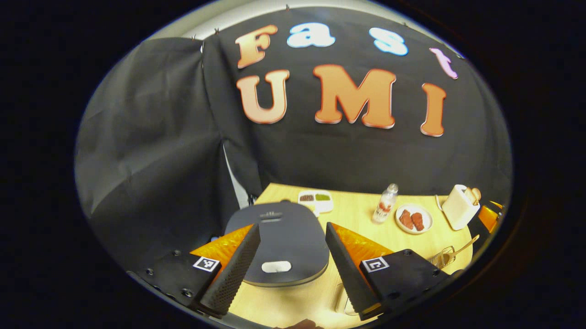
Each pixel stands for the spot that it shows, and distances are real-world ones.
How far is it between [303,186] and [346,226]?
0.393 meters

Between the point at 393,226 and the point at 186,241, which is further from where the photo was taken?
the point at 186,241

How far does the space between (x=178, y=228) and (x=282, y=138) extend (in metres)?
0.858

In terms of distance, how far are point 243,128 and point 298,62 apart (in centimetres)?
55.5

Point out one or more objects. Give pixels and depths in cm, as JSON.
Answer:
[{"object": "rice cooker", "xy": [279, 242], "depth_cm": 23.9}]

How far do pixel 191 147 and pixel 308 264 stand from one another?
82.5cm

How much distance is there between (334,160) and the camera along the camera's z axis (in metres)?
0.684

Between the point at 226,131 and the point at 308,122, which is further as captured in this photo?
the point at 226,131

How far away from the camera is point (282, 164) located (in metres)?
0.823

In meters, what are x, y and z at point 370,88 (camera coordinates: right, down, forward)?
(0.317, -0.360, 0.454)

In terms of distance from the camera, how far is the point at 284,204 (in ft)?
1.243

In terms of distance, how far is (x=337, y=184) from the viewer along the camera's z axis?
2.434ft

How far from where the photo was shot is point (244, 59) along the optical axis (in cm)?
58.2

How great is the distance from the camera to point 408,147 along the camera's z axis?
0.506 meters

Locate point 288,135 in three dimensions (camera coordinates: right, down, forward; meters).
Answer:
(-0.023, -0.174, 0.722)

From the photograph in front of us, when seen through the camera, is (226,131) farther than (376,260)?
Yes

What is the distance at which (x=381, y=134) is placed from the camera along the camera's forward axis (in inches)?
21.04

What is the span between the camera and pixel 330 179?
742 millimetres
